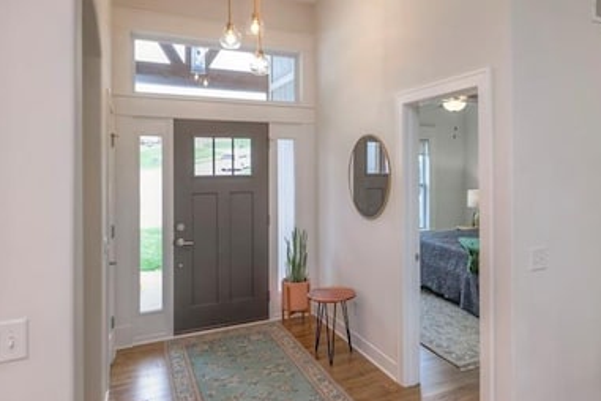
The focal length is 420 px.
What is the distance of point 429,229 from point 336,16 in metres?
4.72

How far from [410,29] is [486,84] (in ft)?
3.15

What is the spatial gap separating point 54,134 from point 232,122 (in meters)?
3.09

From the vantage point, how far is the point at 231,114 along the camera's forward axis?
14.5ft

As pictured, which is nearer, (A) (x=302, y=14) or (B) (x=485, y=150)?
(B) (x=485, y=150)

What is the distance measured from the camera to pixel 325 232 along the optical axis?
4.57m

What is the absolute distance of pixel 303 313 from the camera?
458 cm

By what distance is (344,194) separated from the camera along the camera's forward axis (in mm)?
4104

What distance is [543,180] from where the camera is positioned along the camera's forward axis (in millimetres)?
2179

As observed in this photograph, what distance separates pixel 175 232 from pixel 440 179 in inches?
207

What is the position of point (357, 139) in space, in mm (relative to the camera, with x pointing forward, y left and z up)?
(3803, -539, 563)

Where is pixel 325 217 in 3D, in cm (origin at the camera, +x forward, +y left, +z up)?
(457, -30, -17)

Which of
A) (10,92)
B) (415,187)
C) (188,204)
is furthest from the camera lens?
(188,204)

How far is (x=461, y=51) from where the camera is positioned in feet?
7.98

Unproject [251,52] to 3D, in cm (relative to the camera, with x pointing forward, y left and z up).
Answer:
(459, 50, 161)

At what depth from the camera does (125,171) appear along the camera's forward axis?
13.7ft

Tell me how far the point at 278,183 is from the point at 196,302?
4.70ft

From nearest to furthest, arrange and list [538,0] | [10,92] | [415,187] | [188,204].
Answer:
[10,92]
[538,0]
[415,187]
[188,204]

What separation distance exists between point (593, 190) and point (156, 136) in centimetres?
371

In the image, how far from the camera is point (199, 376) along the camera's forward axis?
350cm

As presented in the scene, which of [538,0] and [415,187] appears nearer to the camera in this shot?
[538,0]

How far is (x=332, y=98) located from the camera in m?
4.28

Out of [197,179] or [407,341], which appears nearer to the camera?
[407,341]
